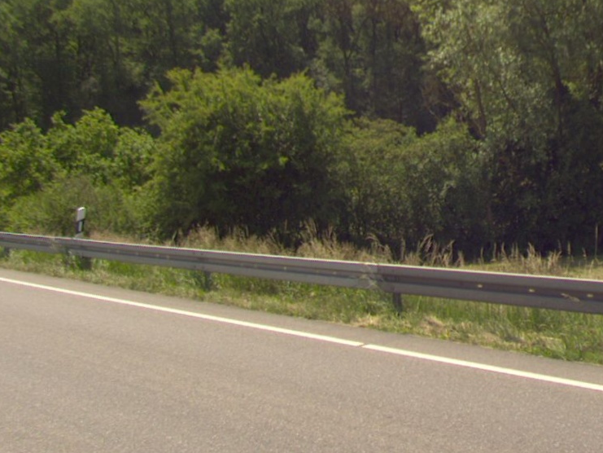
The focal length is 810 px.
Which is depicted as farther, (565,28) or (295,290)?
(565,28)

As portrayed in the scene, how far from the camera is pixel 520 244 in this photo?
28.4 meters

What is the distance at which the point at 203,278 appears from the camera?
12.5 meters

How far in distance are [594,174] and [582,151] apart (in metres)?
1.20

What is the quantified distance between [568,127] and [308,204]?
9400 millimetres

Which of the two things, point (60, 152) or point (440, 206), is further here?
point (60, 152)

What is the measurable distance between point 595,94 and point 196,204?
14.4m

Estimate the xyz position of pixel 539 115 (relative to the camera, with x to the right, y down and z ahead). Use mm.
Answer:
(7920, -3592, 26107)

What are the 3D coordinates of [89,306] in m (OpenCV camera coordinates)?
(-2.75, 1.02, 11.48)

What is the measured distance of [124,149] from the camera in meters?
41.7

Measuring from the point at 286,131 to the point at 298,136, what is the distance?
74 cm

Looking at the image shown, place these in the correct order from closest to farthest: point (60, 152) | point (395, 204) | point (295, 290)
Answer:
1. point (295, 290)
2. point (395, 204)
3. point (60, 152)

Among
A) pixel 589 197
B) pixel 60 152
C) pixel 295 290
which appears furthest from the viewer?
pixel 60 152

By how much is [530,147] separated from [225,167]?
10152mm

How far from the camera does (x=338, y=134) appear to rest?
3057 centimetres

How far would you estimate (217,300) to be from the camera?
11327 millimetres

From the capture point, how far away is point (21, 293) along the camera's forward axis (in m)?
13.2

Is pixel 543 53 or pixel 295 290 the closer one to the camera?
pixel 295 290

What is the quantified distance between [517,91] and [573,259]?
6.06 m

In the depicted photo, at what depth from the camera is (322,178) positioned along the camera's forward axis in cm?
2917

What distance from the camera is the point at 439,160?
2802 cm

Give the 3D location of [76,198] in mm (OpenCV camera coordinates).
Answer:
(-7013, -902, 27364)

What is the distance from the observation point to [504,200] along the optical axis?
30949mm
